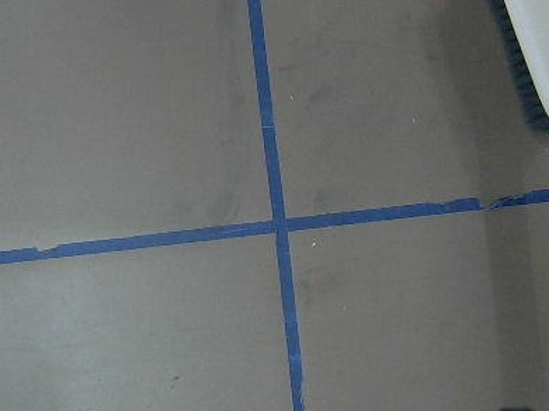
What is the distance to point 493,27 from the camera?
1.636 ft

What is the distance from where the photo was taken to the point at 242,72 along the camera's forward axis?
1.631 feet

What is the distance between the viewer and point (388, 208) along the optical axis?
1.656 ft

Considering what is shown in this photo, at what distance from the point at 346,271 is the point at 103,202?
0.20m

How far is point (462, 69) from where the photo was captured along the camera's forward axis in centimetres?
50.0

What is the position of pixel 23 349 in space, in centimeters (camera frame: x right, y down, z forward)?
(-19.7, 11.4, 50.5)

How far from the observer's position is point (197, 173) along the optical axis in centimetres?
50.1

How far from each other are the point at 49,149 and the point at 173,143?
96 millimetres

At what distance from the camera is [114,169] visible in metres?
0.50

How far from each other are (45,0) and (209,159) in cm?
17.5

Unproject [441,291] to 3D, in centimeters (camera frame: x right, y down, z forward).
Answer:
(12.8, 6.6, 50.9)

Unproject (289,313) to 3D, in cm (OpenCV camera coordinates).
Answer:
(1.2, 8.4, 50.8)

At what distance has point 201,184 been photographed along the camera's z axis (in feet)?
1.65

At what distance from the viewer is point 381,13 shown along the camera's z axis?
497mm

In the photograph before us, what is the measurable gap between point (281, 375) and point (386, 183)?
0.17 metres

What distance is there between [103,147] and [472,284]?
0.995 feet

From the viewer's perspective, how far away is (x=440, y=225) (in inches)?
19.94

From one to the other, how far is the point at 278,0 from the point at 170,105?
115 millimetres
